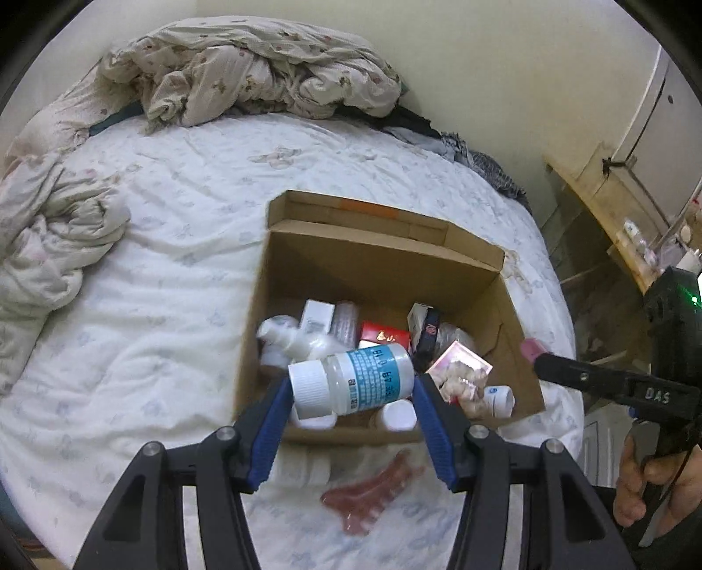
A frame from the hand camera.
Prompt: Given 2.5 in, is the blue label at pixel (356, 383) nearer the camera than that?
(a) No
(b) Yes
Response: a

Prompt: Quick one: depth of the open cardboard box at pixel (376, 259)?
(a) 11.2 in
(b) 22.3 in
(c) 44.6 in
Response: a

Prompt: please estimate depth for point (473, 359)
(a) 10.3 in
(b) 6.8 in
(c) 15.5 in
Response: a

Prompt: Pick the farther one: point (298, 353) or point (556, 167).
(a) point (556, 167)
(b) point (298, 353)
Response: a

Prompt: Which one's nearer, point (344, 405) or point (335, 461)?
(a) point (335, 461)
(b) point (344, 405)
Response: b

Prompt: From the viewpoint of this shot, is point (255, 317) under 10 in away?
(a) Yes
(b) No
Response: a

